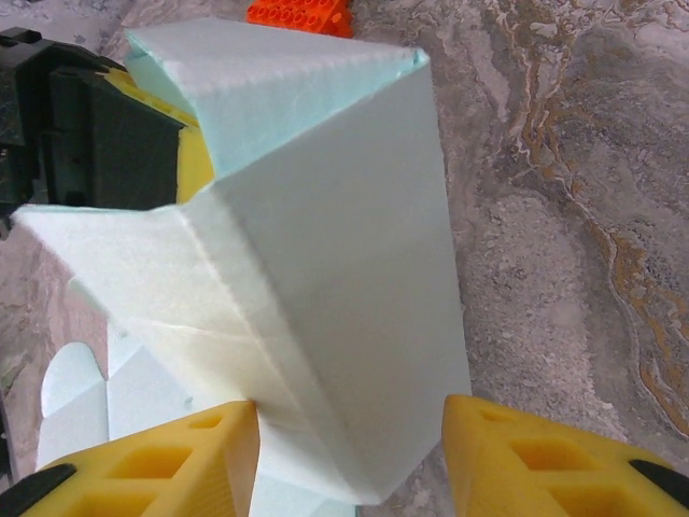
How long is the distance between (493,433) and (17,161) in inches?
6.62

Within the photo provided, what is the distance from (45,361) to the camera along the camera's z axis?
15.32 inches

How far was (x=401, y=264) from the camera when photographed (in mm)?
90

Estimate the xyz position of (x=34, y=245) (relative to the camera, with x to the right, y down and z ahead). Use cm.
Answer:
(-35.4, -1.6, 47.4)

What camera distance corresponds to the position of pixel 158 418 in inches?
10.77

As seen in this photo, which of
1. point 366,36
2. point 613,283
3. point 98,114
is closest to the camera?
point 98,114

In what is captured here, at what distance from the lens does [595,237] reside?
0.188m

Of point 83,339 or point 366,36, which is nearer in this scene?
point 366,36

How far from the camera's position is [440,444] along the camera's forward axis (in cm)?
19.5

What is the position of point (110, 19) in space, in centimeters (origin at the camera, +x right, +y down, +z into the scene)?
(-31.5, -31.9, 55.5)

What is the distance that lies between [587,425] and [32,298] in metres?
0.506

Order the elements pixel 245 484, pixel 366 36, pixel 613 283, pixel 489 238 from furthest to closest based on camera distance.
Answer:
pixel 366 36 > pixel 489 238 > pixel 613 283 > pixel 245 484

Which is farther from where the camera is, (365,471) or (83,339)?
(83,339)

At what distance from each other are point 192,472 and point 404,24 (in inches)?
11.87

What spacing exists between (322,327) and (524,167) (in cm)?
17.5

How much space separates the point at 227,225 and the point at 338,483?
3.23 inches

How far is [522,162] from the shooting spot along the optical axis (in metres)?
0.215

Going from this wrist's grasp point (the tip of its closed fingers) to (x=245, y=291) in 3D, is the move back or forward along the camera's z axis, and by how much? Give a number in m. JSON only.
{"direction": "back", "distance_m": 0.027}

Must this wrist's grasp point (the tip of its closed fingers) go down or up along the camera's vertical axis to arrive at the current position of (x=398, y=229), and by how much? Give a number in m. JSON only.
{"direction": "up", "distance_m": 0.041}

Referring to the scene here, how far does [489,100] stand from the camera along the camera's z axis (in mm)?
235

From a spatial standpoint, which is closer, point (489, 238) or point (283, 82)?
point (283, 82)

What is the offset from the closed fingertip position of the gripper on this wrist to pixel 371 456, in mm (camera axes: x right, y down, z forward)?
(5, 14, 11)

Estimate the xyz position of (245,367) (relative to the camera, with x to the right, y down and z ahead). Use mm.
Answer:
(-20, 22, 85)

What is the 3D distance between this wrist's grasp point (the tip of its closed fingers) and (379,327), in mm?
22

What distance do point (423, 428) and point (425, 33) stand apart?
25.2 cm

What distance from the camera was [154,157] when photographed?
17.2cm

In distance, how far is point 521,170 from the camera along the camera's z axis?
0.214m
